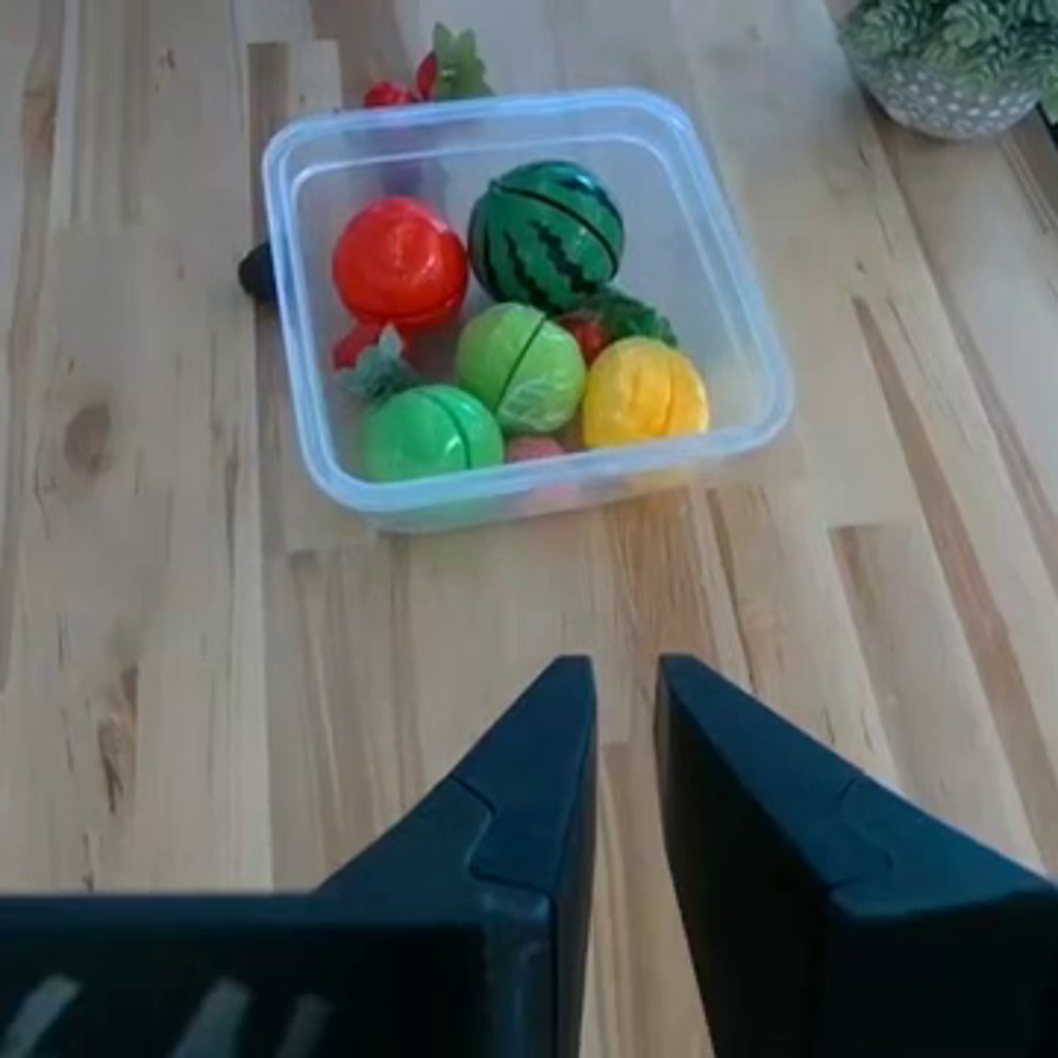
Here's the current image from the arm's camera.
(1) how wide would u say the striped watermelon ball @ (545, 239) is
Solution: 6.3 centimeters, roughly.
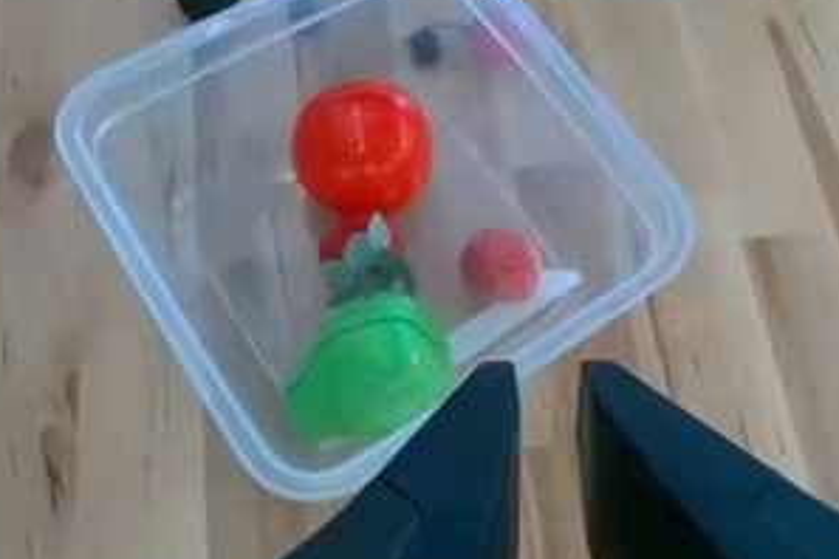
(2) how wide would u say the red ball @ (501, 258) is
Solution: 3.2 centimeters, roughly.
